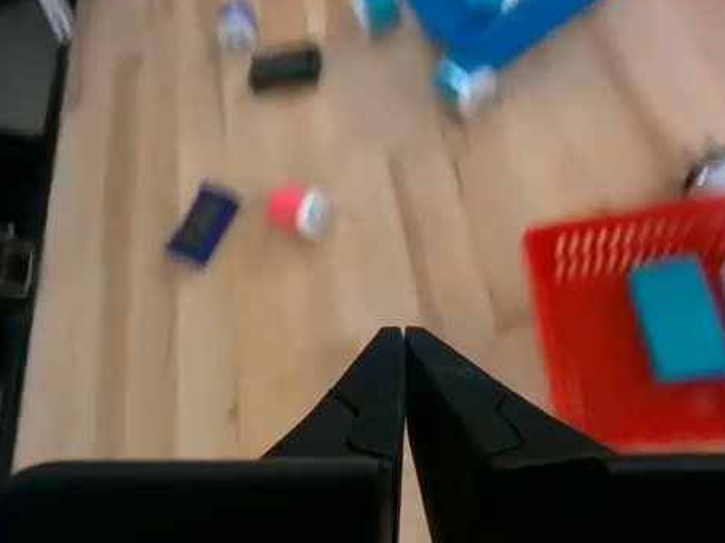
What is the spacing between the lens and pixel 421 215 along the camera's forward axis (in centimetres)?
35.5

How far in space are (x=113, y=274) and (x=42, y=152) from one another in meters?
0.198

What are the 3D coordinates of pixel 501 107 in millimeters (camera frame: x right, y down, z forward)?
(99, -117, 367)

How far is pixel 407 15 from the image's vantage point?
1.406ft

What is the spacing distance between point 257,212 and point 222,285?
6.3 cm

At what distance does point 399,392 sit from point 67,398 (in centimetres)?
39.8

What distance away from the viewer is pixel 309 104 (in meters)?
0.426

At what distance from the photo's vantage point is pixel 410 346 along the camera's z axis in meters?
0.094

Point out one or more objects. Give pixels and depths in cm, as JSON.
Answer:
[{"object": "teal block", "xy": [679, 317], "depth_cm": 26.3}]

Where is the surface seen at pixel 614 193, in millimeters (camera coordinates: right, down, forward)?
(157, -49, 320)

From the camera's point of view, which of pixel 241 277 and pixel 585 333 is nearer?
pixel 585 333

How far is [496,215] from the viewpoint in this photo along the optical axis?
33.9cm

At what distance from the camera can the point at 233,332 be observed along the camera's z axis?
0.368m

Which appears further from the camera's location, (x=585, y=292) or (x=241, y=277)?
(x=241, y=277)

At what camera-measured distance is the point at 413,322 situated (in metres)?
0.329

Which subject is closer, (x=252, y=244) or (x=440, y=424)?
(x=440, y=424)

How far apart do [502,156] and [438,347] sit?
28.6 centimetres

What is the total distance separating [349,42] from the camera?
438mm
